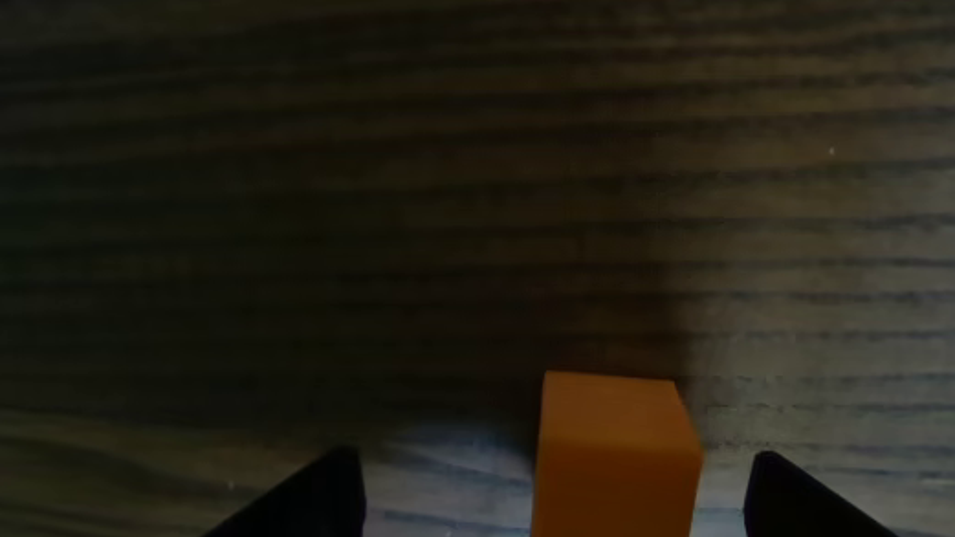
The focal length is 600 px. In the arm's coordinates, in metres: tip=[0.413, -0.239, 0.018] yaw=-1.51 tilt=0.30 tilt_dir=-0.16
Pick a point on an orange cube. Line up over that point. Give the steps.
Orange cube: pixel (611, 479)
Where the gripper would land: (549, 487)
Offset right in the picture: about 0.010 m
Offset up in the picture: about 0.003 m
Picture right, in the arm's axes = (cos(yaw), sin(yaw)) = (cos(-1.51), sin(-1.51)) = (0.061, -0.998)
Picture up, in the arm's axes = (-sin(yaw), cos(yaw)) = (0.998, 0.061)
Move = offset right * picture right + offset up * picture up = 0.010 * (0.061, -0.998) + 0.003 * (0.998, 0.061) = (0.004, -0.010) m
Target = tip + move = (0.413, -0.239) + (0.004, -0.010) = (0.417, -0.249) m
Distance to move = sqrt(0.004^2 + (-0.010)^2) = 0.011 m
Already lined up (within 0.02 m)? 0.011 < 0.02, so yes
